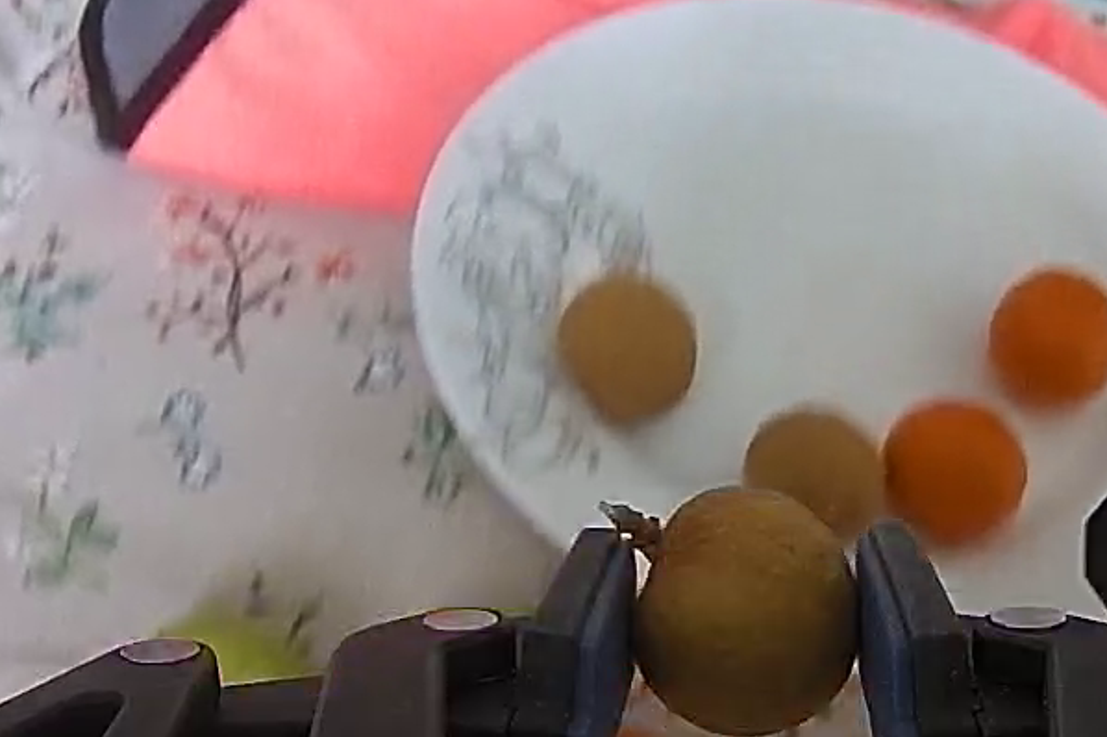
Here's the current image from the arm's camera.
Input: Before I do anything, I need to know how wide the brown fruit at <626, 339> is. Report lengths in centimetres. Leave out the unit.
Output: 2.7
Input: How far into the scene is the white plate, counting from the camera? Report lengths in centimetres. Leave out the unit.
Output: 35.8
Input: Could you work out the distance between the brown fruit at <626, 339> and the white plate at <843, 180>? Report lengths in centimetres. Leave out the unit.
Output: 9.8
